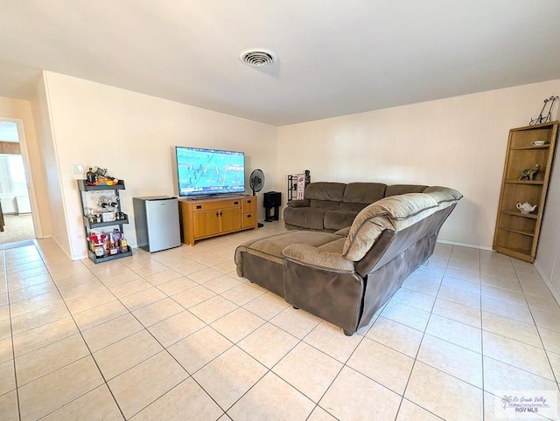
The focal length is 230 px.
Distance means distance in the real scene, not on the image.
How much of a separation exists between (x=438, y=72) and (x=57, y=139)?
15.0 feet

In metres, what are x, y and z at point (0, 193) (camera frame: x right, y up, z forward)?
(-7.77, 0.47, 6.39)

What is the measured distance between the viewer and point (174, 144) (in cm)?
386

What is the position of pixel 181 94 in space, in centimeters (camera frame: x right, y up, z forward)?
(-145, 171, 340)

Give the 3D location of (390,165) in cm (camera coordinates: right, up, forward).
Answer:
(201, 82, 418)

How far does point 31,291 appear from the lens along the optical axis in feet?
7.48

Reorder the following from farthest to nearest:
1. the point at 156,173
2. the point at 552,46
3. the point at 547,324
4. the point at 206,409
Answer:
the point at 156,173, the point at 552,46, the point at 547,324, the point at 206,409

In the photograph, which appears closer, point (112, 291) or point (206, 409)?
point (206, 409)

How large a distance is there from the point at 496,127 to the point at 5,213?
1135cm

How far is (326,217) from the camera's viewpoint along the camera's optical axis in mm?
4008

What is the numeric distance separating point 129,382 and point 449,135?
4679 millimetres

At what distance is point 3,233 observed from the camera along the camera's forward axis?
178 inches

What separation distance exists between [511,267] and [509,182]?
118 cm

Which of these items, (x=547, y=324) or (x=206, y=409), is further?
(x=547, y=324)

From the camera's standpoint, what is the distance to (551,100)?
2902 millimetres

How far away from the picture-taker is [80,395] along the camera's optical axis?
121 centimetres

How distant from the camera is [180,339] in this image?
162cm

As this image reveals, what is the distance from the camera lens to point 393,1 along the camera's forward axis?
1.53 meters

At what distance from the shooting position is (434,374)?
1.34 meters

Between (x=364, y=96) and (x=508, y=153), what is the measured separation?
2.11 meters

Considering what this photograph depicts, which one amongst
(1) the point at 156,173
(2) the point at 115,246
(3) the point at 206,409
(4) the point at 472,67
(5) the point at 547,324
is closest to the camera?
(3) the point at 206,409

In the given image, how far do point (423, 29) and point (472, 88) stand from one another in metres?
2.01
